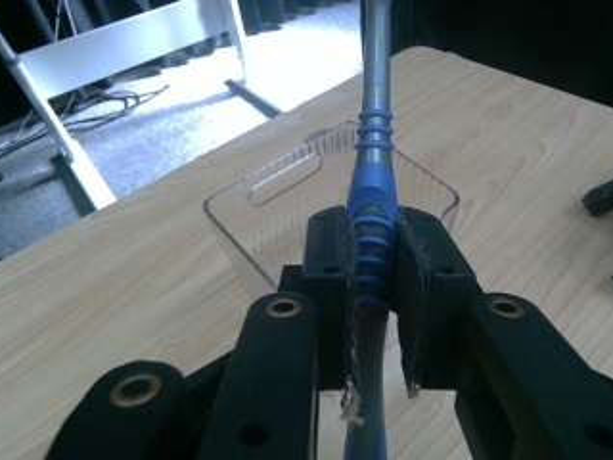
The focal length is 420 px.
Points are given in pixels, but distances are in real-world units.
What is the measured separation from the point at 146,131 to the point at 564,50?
57.10 inches

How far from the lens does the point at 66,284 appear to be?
0.35m

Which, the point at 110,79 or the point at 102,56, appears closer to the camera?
the point at 102,56

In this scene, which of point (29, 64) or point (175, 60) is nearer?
point (29, 64)

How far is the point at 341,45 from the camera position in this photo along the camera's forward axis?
1.98 meters

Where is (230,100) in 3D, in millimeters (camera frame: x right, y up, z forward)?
(-308, 533, 1725)

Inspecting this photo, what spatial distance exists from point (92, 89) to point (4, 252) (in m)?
0.85

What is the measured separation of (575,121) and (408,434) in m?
0.37

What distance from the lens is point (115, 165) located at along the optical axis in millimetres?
1496

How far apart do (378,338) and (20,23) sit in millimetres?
1943

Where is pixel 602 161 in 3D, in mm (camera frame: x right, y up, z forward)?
(280, 64, 374)

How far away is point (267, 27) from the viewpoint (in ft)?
7.25

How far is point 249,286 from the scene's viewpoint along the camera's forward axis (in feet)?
0.81

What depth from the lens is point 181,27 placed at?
4.846ft

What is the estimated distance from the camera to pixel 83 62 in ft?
4.51

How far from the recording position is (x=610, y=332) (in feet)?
0.85

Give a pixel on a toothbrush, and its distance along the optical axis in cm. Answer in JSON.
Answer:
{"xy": [372, 221], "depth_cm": 10.6}

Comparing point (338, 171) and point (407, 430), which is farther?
point (338, 171)
